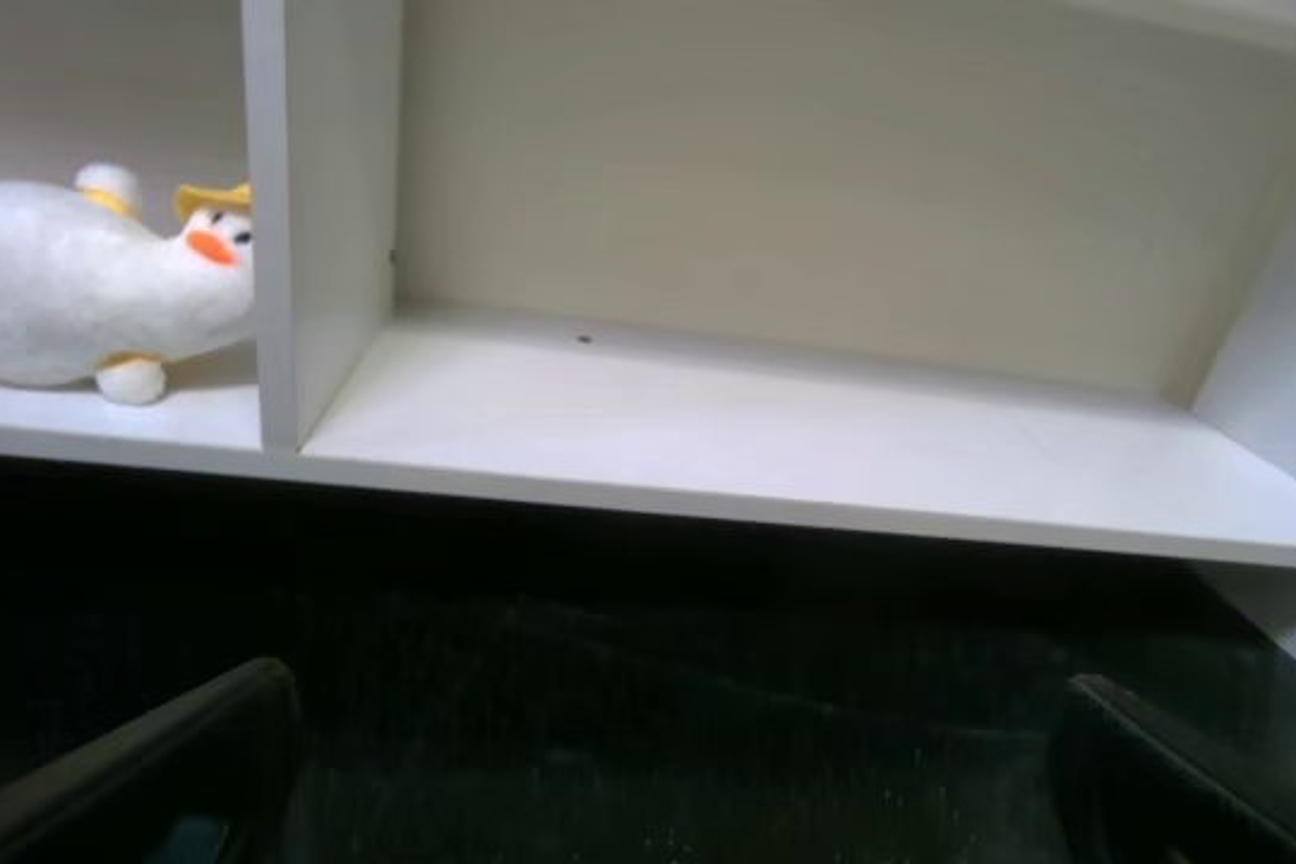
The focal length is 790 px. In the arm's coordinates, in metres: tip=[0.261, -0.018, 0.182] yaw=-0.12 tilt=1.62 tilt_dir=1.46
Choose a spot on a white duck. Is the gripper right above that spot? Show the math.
White duck: pixel (80, 298)
Going straight down, the gripper lands: below the picture
Gap right in the picture ≈ -0.223 m
Gap up in the picture ≈ 0.205 m
Picture right, in the arm's axes = (cos(yaw), sin(yaw)) = (cos(-0.12), sin(-0.12)) = (0.993, -0.120)
Picture up, in the arm's axes = (-sin(yaw), cos(yaw)) = (0.120, 0.993)
Move = gap right × picture right + gap up × picture up = -0.223 × (0.993, -0.120) + 0.205 × (0.120, 0.993) = (-0.197, 0.230) m
New position = tip + move = (0.261, -0.018) + (-0.197, 0.230) = (0.064, 0.212) m
Distance to move = √((-0.197)² + 0.230²) = 0.303 m
Lined up (within 0.02 m)? 0.303 ≥ 0.02, so no
